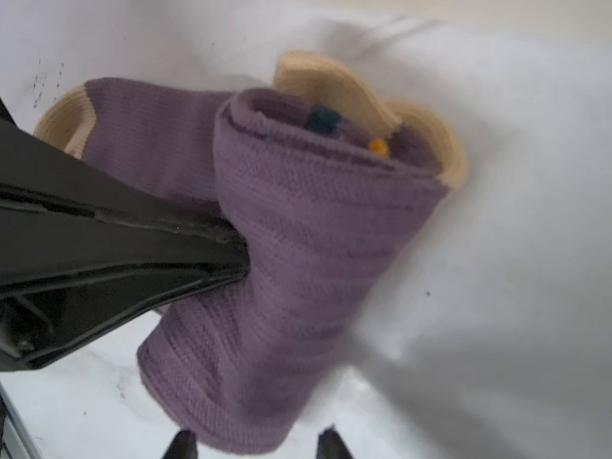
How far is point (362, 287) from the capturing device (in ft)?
0.287

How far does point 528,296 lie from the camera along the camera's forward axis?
0.095 meters

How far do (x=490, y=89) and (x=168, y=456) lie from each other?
101 millimetres

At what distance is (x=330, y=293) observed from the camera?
8.5 centimetres

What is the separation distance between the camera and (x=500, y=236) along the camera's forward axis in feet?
0.318

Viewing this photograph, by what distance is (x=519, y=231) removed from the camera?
9.5 centimetres

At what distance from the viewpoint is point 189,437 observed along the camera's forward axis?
0.087 metres

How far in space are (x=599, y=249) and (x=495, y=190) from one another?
21mm

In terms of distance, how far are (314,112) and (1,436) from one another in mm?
349

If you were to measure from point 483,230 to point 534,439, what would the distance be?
4.5cm

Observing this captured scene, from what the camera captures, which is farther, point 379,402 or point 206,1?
point 206,1

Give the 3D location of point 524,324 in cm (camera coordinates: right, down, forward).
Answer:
(4.8, 2.0, 9.6)

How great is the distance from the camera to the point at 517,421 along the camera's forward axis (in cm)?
9.9

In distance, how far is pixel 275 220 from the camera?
3.15 inches

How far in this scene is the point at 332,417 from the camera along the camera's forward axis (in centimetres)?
12.4

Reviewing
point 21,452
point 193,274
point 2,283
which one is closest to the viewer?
point 2,283

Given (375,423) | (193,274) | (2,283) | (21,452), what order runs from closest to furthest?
(2,283) < (193,274) < (375,423) < (21,452)

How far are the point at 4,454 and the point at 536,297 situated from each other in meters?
0.367

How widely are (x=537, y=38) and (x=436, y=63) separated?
0.78 inches

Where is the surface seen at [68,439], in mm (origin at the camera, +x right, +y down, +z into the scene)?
(-142, 117, 221)

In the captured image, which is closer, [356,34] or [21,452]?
[356,34]

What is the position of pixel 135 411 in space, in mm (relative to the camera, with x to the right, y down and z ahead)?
(-81, 81, 181)

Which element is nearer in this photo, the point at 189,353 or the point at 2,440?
the point at 189,353
